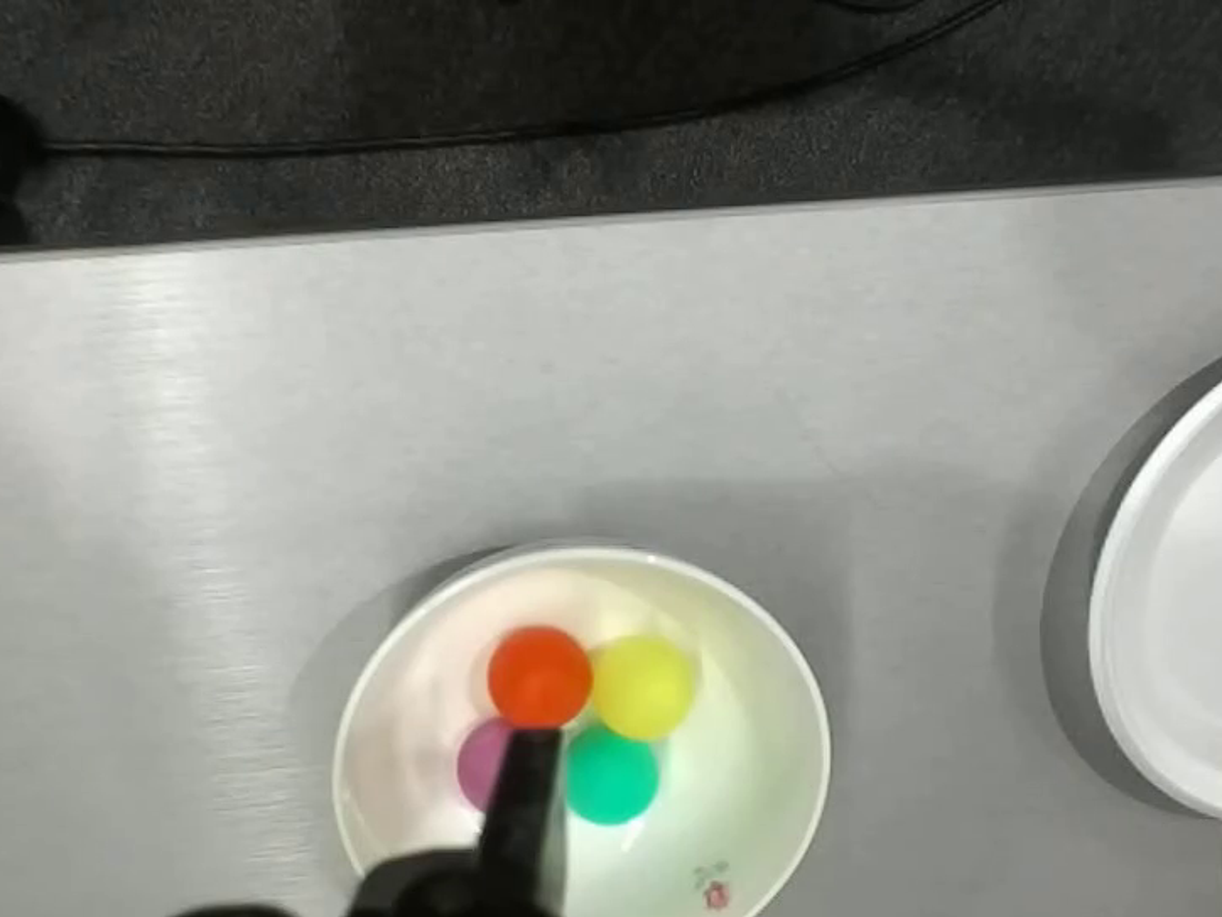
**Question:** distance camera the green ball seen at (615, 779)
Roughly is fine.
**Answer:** 474 millimeters

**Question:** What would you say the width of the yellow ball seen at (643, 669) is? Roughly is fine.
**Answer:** 38 millimeters

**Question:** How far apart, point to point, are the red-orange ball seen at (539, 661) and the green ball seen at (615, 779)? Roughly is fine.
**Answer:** 57 millimeters

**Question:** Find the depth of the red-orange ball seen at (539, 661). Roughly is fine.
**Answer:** 455 millimeters

